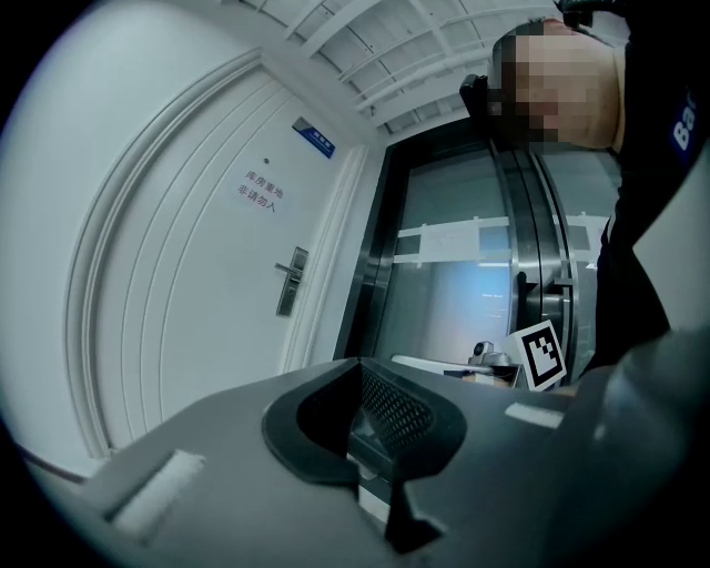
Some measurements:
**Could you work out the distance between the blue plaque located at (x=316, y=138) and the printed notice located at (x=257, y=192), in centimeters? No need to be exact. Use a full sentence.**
The actual distance between the blue plaque located at (x=316, y=138) and the printed notice located at (x=257, y=192) is close to 54 cm.

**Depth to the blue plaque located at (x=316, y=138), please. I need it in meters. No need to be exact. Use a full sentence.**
From the viewpoint of this photo, the blue plaque located at (x=316, y=138) is 0.80 m away.

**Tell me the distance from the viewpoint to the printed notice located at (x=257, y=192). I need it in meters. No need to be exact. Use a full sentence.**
In this image, the depth of the printed notice located at (x=257, y=192) is roughly 0.62 m.

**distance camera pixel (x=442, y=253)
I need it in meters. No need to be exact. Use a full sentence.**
In this image, the depth of pixel (x=442, y=253) is roughly 0.86 m.

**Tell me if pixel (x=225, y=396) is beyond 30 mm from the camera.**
yes

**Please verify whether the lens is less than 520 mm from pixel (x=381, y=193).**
no

